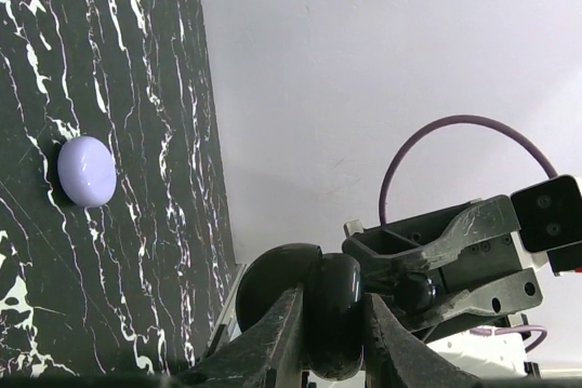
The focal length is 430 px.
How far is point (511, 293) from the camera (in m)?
0.23
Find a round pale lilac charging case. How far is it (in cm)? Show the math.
Pixel: (84, 160)
Endpoints: (80, 136), (93, 205)
Span in the image = √((93 − 80)² + (205 − 136)²) = 70 px
Real span ≈ 4.7 cm
Depth = focal length × real span ÷ span in the image = 430 × 4.7 ÷ 70 = 28.9 cm
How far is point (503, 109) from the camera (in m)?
0.70
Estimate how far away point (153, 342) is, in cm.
42.0
